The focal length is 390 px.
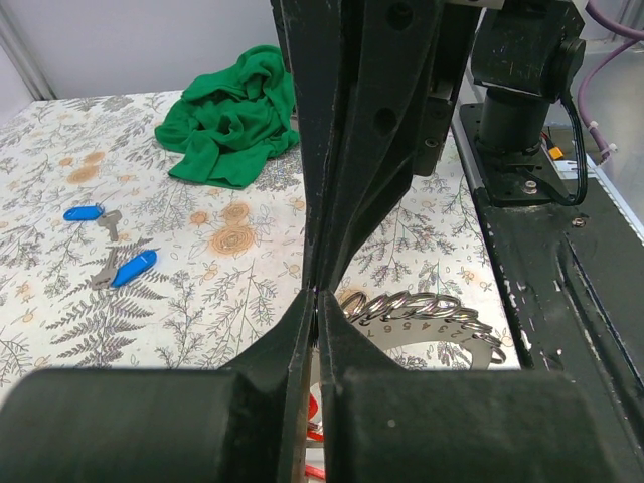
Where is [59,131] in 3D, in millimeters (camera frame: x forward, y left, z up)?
(599, 409, 178)

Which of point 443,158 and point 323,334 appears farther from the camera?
point 443,158

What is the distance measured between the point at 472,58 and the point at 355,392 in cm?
39.8

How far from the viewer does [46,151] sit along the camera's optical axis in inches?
21.90

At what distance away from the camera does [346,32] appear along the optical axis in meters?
0.12

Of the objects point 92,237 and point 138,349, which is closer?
point 138,349

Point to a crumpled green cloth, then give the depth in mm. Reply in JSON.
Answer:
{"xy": [236, 111], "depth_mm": 486}

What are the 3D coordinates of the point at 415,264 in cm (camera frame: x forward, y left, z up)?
(33.6, -7.8, -1.5)

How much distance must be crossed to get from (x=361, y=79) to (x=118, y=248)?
13.79 inches

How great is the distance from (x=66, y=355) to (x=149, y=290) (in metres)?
0.08

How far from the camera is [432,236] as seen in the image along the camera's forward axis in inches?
14.07

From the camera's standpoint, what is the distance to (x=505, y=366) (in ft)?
0.88

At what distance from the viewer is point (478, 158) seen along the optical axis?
1.376 feet

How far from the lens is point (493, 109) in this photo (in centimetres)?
39.3

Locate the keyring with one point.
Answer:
(423, 314)

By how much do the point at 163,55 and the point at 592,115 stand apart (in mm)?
670

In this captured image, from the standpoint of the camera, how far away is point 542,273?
313mm

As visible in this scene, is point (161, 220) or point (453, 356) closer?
point (453, 356)

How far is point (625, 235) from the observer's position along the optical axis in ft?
1.07
